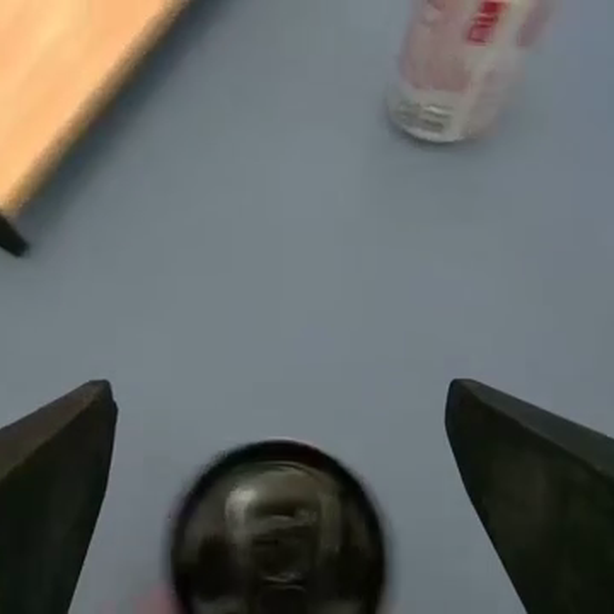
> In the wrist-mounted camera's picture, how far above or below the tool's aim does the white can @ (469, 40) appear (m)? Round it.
up by 0.09 meters
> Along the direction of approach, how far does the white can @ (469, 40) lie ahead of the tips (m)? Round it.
0.22 meters
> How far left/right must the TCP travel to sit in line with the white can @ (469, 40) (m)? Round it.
right by 0.11 meters
